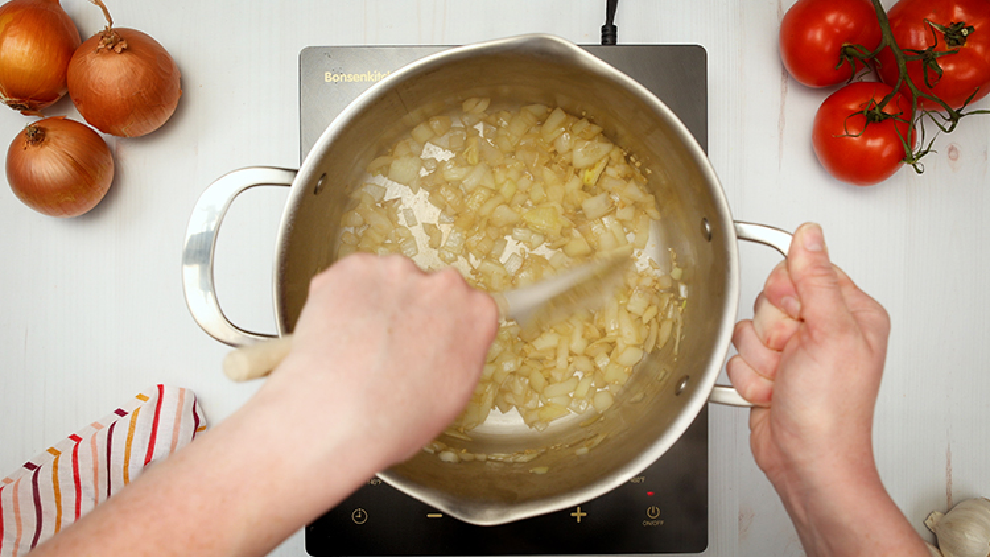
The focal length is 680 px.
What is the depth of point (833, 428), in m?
0.360
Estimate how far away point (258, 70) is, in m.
0.502
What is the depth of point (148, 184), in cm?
50.0
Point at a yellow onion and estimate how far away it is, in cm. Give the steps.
Position in the image: (60, 166)
Endpoints: (7, 153), (112, 180)
Size in the image = √((112 - 7)² + (180 - 153)²) = 108 px
True size ≈ 7.3 cm
Distance from the camera = focal length × true size / size in the image = 680 × 7.3 / 108 = 46.0 cm
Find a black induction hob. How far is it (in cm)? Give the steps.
Position in the image: (585, 524)
Endpoints: (442, 49), (545, 552)
Size in the image = √((545 - 442)² + (552 - 49)²) = 513 px
True size ≈ 34.5 cm
Distance from the camera = focal length × true size / size in the image = 680 × 34.5 / 513 = 45.7 cm
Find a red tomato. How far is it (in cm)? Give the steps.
Position in the image: (858, 141)
Endpoints: (848, 182), (875, 82)
Size in the image = √((875 - 848)² + (182 - 82)²) = 104 px
True size ≈ 7.0 cm
Distance from the camera = focal length × true size / size in the image = 680 × 7.0 / 104 = 45.8 cm
